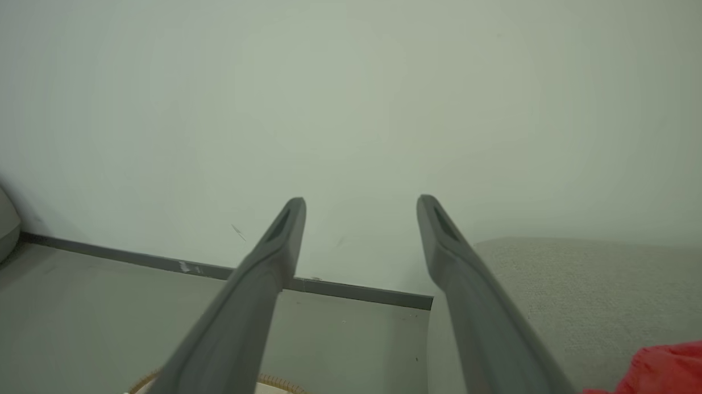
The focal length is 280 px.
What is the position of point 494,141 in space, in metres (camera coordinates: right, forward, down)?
(0.223, 0.440, -0.087)

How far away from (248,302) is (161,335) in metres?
0.73

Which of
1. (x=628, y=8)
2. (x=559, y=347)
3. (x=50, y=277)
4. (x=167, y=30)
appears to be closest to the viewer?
(x=559, y=347)

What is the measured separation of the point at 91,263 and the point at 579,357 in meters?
1.11

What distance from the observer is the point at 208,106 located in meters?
0.51

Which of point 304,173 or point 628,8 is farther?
point 304,173

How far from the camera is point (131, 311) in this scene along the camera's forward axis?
0.66 metres

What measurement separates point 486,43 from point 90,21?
0.66 m

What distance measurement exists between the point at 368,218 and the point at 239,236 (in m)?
0.32

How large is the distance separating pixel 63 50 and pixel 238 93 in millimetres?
381

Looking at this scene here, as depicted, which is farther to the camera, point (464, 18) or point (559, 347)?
point (464, 18)

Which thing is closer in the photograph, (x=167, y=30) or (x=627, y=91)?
(x=627, y=91)

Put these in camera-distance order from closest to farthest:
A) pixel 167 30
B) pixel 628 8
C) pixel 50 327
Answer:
1. pixel 628 8
2. pixel 167 30
3. pixel 50 327

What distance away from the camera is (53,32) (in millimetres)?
493

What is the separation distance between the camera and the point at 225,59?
0.46 meters

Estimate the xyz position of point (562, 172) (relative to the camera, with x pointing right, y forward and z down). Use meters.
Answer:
(0.333, 0.442, -0.039)

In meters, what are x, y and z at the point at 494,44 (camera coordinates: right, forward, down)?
(0.192, 0.372, -0.204)

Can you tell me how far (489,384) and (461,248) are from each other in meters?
0.03

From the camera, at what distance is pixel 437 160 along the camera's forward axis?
47.5cm

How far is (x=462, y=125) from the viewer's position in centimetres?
43.8

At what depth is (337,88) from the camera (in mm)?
447

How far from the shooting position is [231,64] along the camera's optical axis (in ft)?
1.51

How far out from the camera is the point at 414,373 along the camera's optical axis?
55.1 cm
